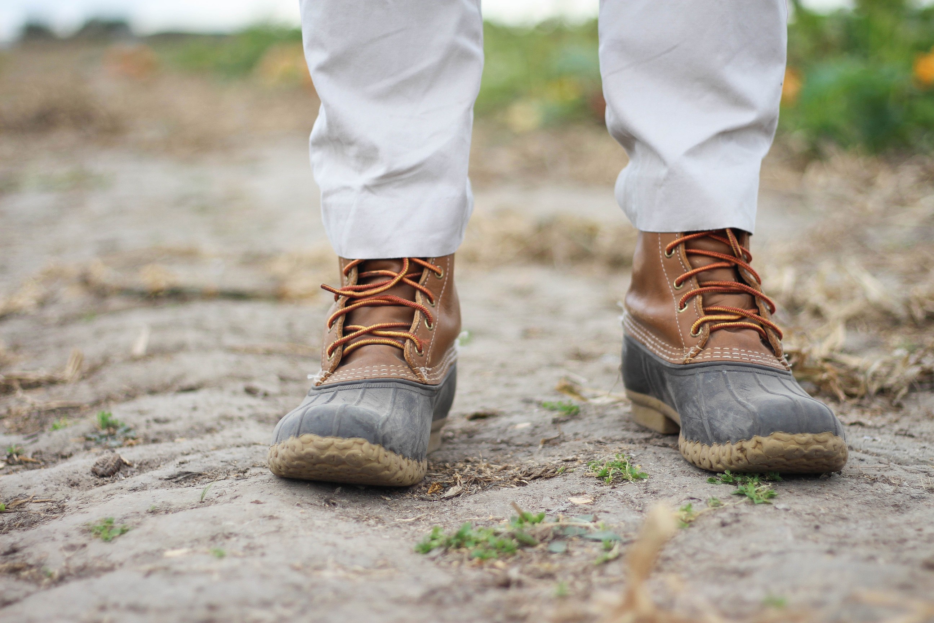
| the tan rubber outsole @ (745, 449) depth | 644 millimeters |
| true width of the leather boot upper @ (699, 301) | 116 millimeters |
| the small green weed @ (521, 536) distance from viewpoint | 589 millimeters |
